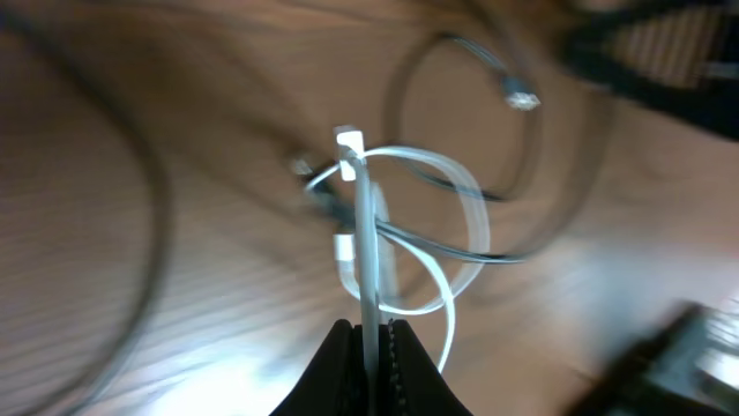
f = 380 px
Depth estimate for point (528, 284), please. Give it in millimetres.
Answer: Approximately 361 millimetres
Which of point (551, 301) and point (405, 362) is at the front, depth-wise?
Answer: Point (405, 362)
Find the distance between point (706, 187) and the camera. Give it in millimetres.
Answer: Approximately 605 millimetres
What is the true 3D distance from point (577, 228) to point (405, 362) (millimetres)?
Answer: Approximately 403 millimetres
